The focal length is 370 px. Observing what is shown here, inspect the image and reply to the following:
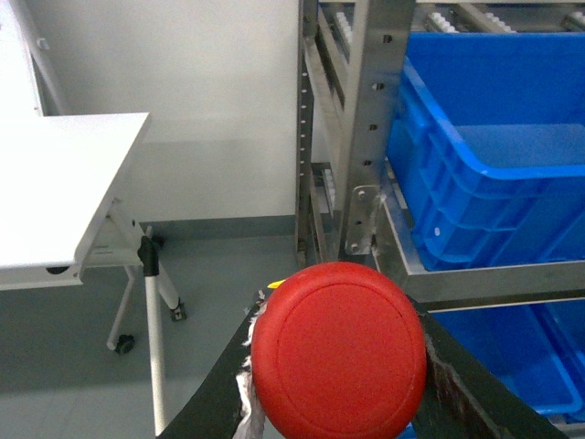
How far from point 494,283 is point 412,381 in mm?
452

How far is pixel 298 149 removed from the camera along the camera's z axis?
1.149m

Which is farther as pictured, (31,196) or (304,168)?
(304,168)

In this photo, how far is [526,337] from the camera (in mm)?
863

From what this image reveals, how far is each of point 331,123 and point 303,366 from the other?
2.159 ft

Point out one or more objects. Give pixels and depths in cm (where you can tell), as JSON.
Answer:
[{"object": "large blue plastic crate", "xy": [494, 165]}, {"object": "round red plastic button", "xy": [338, 363], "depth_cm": 6.9}]

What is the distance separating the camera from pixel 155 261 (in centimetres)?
93.8

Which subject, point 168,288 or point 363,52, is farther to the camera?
point 168,288

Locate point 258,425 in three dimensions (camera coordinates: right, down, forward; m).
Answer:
(-0.008, 0.034, 0.066)

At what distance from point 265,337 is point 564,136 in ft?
2.569

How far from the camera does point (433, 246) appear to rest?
44.0 centimetres

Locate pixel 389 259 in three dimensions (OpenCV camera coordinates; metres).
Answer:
(0.118, 0.036, 0.501)

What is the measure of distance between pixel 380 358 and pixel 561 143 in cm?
75.1

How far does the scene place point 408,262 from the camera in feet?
1.476

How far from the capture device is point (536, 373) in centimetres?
84.1

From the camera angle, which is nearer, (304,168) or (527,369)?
(527,369)

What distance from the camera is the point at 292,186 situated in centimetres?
142.2

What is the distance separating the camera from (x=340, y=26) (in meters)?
0.962
